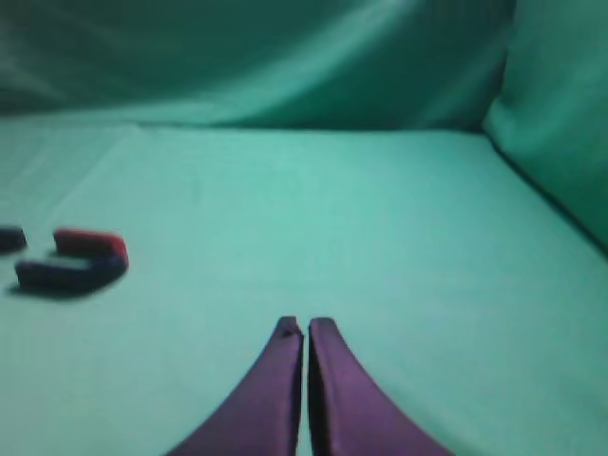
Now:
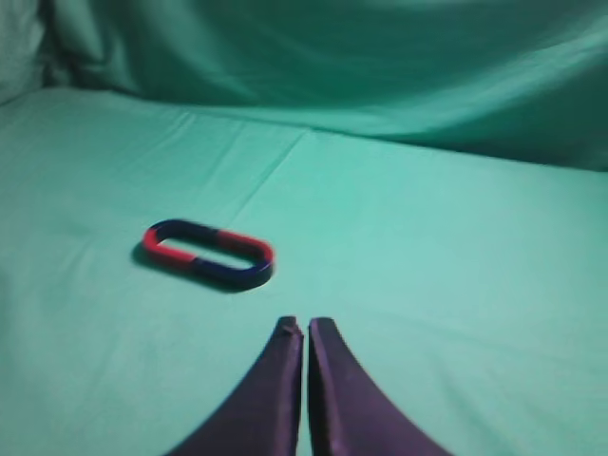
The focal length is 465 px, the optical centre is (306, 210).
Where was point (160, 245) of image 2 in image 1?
out of view
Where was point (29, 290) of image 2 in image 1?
out of view
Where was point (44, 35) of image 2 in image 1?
out of view
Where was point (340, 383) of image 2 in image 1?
on the gripper
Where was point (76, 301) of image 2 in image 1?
out of view
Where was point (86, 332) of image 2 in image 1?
out of view
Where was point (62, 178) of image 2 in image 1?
out of view
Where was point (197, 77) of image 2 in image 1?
out of view
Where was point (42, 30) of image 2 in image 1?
out of view
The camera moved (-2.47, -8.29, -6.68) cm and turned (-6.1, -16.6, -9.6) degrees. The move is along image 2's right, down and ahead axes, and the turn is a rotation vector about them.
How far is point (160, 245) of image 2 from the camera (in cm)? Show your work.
Same point in image 1: out of view, so can't triangulate
Depth: about 49.8 cm
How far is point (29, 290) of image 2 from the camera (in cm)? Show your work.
Same point in image 1: out of view, so can't triangulate
Depth: about 46.7 cm
